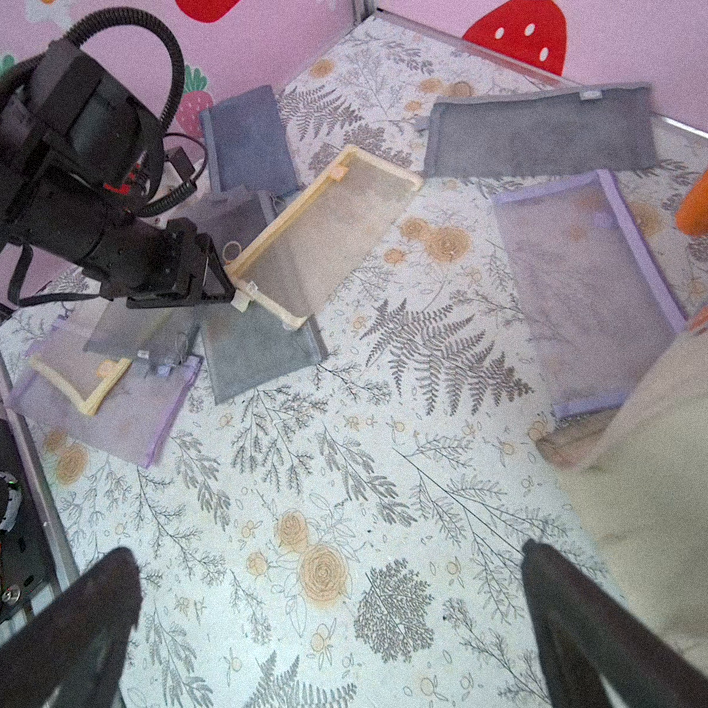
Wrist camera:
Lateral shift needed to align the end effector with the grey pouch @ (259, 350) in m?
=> 0.076 meters left
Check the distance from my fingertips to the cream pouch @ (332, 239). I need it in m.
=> 0.398 meters
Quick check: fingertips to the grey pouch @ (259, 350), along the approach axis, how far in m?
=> 0.311 meters
